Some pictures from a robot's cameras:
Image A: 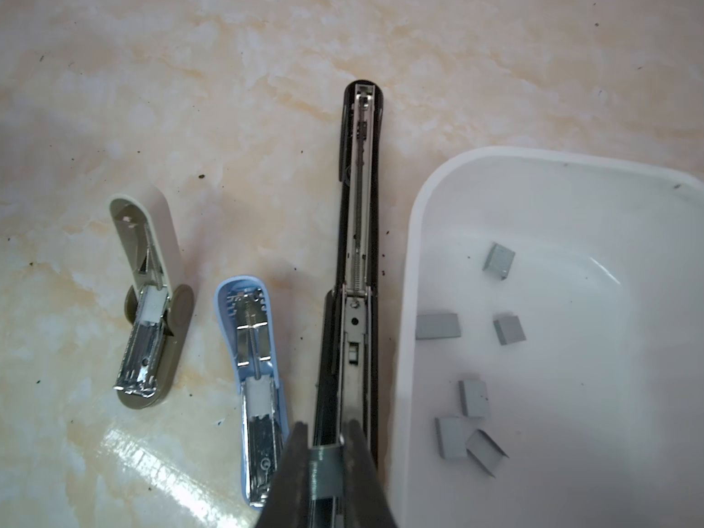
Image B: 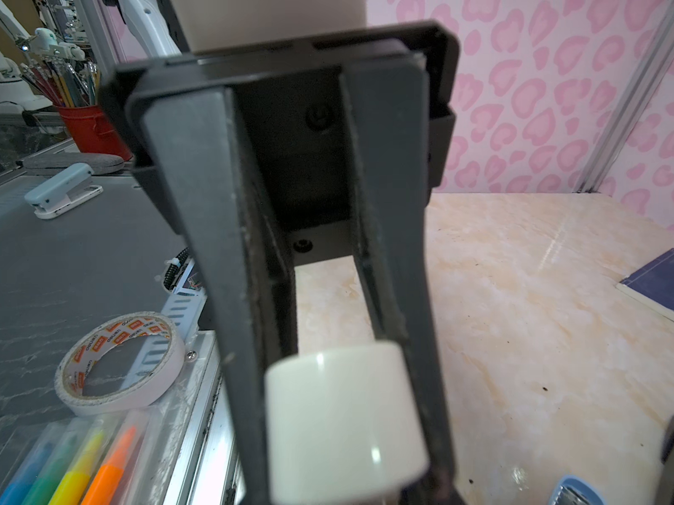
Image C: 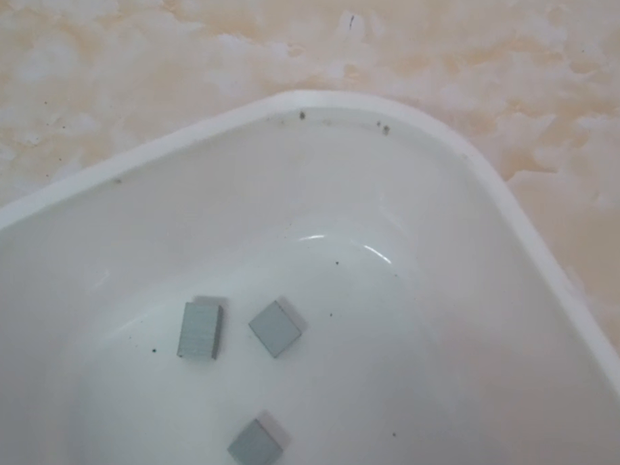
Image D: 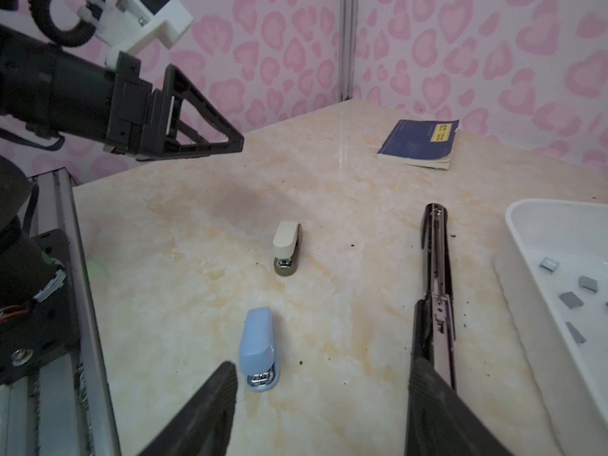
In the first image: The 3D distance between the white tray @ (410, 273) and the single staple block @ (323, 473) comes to 7.5 cm.
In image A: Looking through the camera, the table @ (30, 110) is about 21.2 cm away.
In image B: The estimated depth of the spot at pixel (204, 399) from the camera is 25.6 cm.
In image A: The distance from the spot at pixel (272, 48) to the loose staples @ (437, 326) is 24.6 cm.
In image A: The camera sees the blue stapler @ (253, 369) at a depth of 15.6 cm.
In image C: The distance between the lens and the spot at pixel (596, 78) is 21.6 cm.
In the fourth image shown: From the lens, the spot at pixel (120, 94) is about 19.7 cm away.
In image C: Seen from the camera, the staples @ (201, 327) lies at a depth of 16.3 cm.
